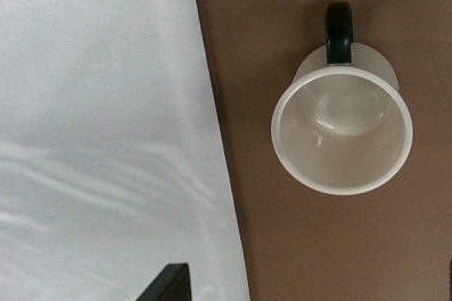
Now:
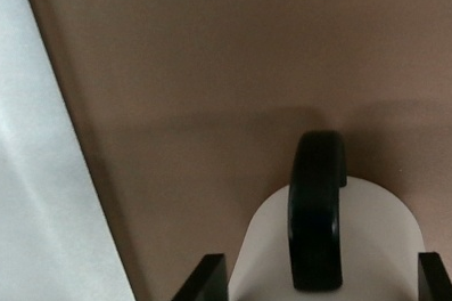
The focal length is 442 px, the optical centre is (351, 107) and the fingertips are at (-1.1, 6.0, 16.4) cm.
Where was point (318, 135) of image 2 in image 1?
[339, 3]
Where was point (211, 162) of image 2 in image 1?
[274, 39]
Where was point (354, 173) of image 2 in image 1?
[359, 41]
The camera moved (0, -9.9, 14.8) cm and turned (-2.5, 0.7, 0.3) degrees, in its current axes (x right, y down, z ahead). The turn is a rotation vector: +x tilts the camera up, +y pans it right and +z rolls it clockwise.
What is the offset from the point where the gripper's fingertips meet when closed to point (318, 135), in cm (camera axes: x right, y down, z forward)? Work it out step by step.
Same point in image 1: (339, 3)
Lens distortion: small
Without the rotation = (339, 3) rotated by (2.5, -0.7, -0.3) degrees = (333, -18)
Disparity in y = -18 − 135 = -153 px
Pixels from centre = -18 − 107 = -125 px
Depth = (focal length × move down − pixels from centre × move ahead) ÷ disparity = (442 × (-9.9) − (-125) × 14.8) ÷ (-153) = (-4375.8 − (-1850)) ÷ (-153) = -2525.8 ÷ (-153) = 16.5 cm
Right of the camera = (x − centre x) × depth ÷ focal length = (318 − 351) × 16.5 ÷ 442 = -1.2 cm
Down from the camera = (y − centre y) × depth ÷ focal length = (135 − 107) × 16.5 ÷ 442 = 1.0 cm
Offset = (right, down, depth) − fingertips = (-1.2, 1.0, 16.5) − (-1.1, 6.0, 16.4) = (-0.1, -5.0, 0.1) cm
Between the fingers? no
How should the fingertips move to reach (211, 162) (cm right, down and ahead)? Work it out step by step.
Same point in image 1: (274, 39)
Lens distortion: small
Without the rotation = (274, 39) rotated by (2.5, -0.7, -0.3) degrees = (267, 19)
Disparity in y = 19 − 162 = -143 px
Pixels from centre = 19 − 107 = -88 px
Depth = (focal length × move down − pixels from centre × move ahead) ÷ disparity = (442 × (-9.9) − (-88) × 14.8) ÷ (-143) = (-4375.8 − (-1302.4)) ÷ (-143) = -3073.4 ÷ (-143) = 21.5 cm
Right of the camera = (x − centre x) × depth ÷ focal length = (211 − 351) × 21.5 ÷ 442 = -6.8 cm
Down from the camera = (y − centre y) × depth ÷ focal length = (162 − 107) × 21.5 ÷ 442 = 2.7 cm
Offset = (right, down, depth) − fingertips = (-6.8, 2.7, 21.5) − (-1.1, 6.0, 16.4) = (-5.7, -3.3, 5.1) cm
Between the fingers? no
